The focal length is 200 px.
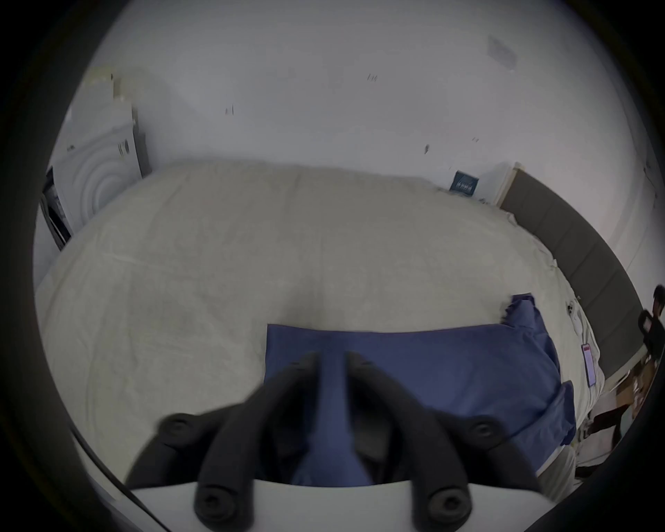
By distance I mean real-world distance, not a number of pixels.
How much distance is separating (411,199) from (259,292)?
613mm

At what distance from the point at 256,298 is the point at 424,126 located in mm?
1019

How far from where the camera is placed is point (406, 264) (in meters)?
0.383

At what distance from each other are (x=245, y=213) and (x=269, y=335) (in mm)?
324

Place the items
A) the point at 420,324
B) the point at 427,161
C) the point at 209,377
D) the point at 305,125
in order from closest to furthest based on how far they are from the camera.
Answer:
the point at 209,377 → the point at 420,324 → the point at 305,125 → the point at 427,161

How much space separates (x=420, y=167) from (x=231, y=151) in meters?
0.980

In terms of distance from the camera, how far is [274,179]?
61.9 cm

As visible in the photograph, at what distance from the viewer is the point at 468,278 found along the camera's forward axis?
37.9 cm

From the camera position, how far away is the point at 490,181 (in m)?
0.877

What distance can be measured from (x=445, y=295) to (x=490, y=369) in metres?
0.163

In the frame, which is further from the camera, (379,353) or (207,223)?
(207,223)

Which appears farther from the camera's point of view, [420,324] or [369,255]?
[369,255]

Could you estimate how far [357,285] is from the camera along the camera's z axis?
325 mm

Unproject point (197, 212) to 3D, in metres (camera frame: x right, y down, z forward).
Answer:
(-0.350, -0.140, 0.417)

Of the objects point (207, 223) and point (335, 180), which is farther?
point (335, 180)

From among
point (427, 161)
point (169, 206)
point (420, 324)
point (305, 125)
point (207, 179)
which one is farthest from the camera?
point (427, 161)

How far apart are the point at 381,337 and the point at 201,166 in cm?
97.6

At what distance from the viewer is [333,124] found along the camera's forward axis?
74.4cm

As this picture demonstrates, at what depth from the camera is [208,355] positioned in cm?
20.5

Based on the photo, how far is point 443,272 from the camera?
382mm

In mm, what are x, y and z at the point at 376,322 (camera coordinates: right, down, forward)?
(65, 83, 281)

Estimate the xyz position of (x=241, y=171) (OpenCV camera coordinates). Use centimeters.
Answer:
(-35.9, -37.4, 66.2)

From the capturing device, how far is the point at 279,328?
24.5 cm
